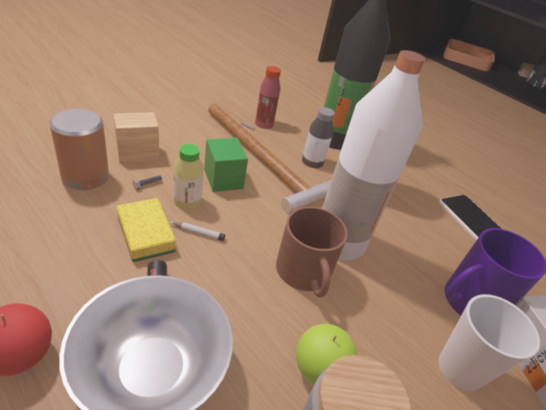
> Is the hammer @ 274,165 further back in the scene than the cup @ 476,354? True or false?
True.
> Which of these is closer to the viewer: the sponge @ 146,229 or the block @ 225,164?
The sponge.
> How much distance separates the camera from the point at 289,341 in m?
0.530 m.
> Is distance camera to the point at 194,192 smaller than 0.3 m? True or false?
False.
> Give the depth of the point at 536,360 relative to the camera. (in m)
0.532 m.
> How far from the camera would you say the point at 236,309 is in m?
0.553 m.
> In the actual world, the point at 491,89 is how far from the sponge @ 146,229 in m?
1.196 m.
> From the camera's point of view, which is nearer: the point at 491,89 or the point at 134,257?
The point at 134,257.
